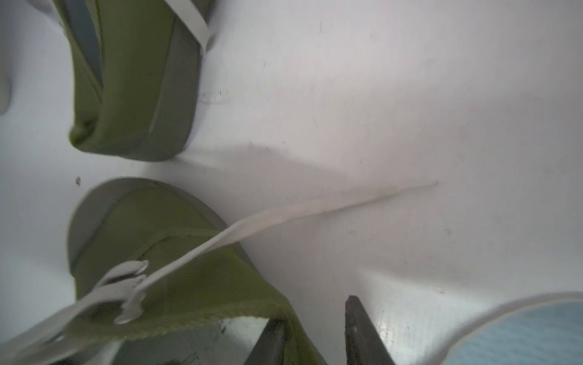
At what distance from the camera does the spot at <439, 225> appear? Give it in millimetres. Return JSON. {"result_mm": 120}
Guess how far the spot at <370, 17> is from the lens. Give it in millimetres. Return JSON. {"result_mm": 131}
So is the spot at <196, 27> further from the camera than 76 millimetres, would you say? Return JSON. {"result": true}
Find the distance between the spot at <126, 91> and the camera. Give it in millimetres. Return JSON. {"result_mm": 139}
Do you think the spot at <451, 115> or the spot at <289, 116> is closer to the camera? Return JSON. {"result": "spot at <451, 115>"}
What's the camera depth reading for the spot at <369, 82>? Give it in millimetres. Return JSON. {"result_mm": 132}
